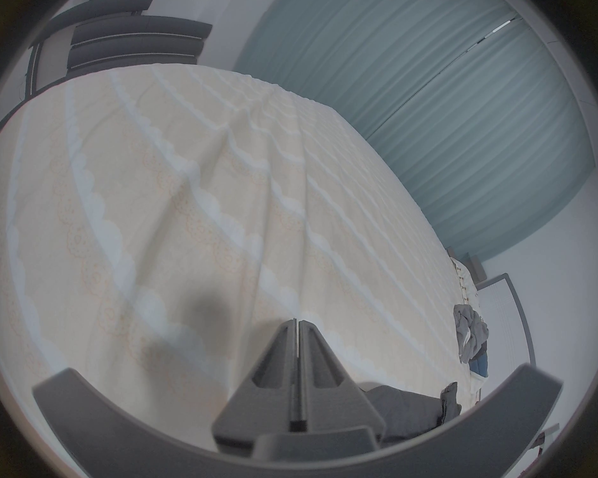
(1) Is pixel (411, 331) located more distant from the camera compared to pixel (419, 203)?
[A] Yes
[B] No
Solution: B
(2) Estimate the distance that separates pixel (284, 97) and pixel (244, 209).
[A] 498 mm
[B] 47 mm
[C] 227 mm
[D] 104 mm
Solution: A
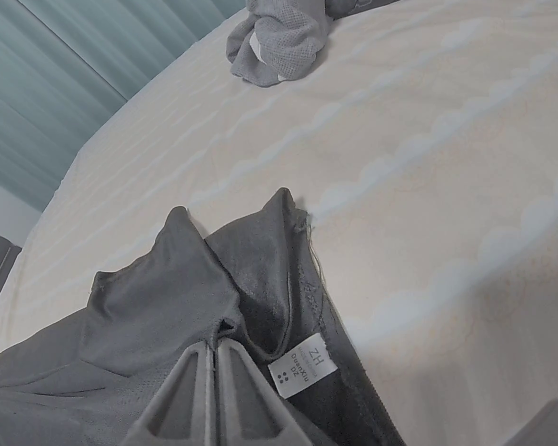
(3) Is pixel (414, 116) located more distant from the camera compared to pixel (291, 317)?
[A] No
[B] Yes
Solution: B
(4) Estimate the distance that separates pixel (86, 173) and pixel (291, 317).
[A] 1402 mm
[B] 775 mm
Solution: B
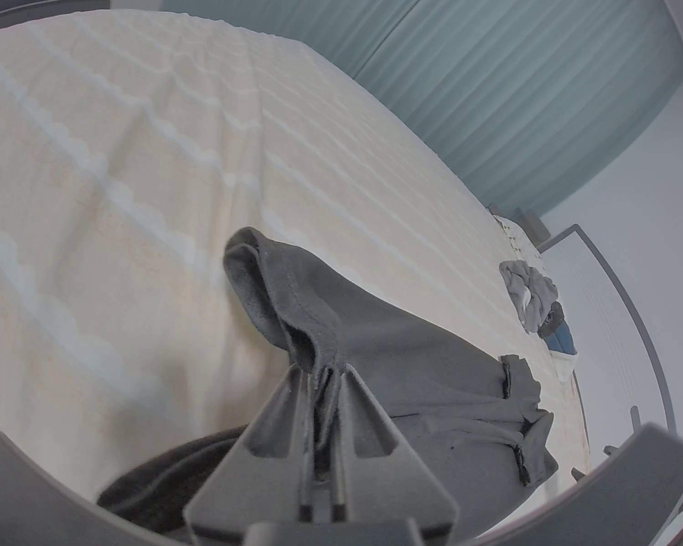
(5) Is pixel (484, 250) located more distant from the camera compared to pixel (114, 304)?
[A] Yes
[B] No
Solution: A
(6) Estimate the distance that separates pixel (114, 304) and pixel (484, 250).
[A] 380 mm
[B] 3040 mm
[C] 1520 mm
[D] 760 mm
Solution: D
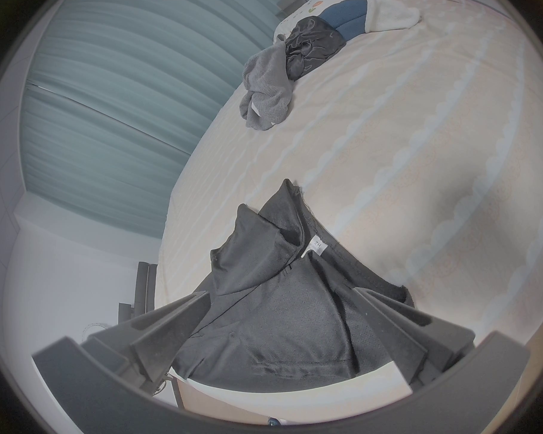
(7) Is pixel (232, 309) located more distant from the camera compared to pixel (228, 126)?
[A] Yes
[B] No
Solution: B
(8) Estimate the distance that separates pixel (193, 243) and pixel (323, 347).
[A] 438 mm
[B] 249 mm
[C] 141 mm
[D] 80 mm
Solution: A
